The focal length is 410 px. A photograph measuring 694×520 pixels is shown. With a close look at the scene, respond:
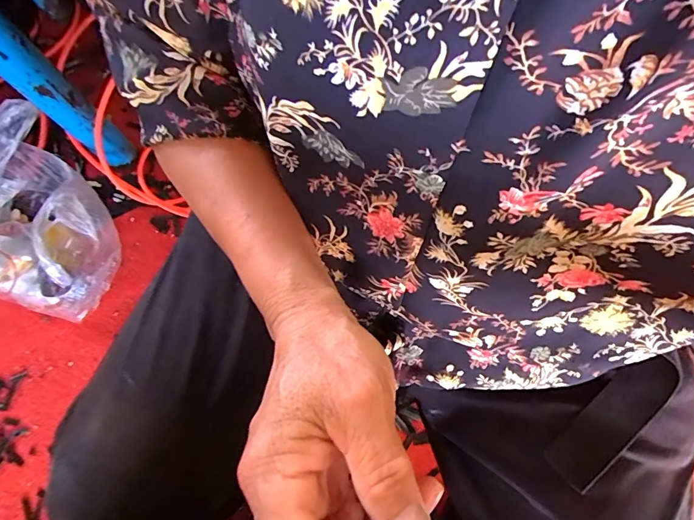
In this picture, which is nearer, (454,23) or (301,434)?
(454,23)

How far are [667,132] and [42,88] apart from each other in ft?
2.50

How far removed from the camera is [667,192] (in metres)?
0.12

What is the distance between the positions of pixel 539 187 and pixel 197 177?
16.6cm

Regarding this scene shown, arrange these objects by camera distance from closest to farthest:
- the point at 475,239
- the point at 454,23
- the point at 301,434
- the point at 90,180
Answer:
the point at 454,23
the point at 301,434
the point at 475,239
the point at 90,180

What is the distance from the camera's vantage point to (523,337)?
21.5 cm

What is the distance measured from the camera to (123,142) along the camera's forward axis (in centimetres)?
80.0

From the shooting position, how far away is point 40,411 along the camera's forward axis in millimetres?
725

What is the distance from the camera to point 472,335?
0.22 metres

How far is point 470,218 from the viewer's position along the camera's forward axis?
164 millimetres

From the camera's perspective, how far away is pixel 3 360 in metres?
0.74

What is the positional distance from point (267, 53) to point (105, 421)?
0.26m

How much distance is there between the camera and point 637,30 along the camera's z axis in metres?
0.11

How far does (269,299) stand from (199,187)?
0.07 m

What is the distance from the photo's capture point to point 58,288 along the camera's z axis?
0.71m

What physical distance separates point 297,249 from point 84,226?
0.63 metres

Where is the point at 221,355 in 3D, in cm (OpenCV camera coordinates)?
(-8.7, 6.6, 29.2)

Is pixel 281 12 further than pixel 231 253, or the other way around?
pixel 231 253

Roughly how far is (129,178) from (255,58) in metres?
0.80

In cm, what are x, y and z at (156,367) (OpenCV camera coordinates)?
(-12.8, 7.4, 28.9)

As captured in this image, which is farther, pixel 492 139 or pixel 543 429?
pixel 543 429

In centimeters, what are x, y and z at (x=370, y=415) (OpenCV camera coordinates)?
(0.8, 5.5, 14.4)

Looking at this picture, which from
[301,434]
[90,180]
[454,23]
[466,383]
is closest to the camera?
[454,23]
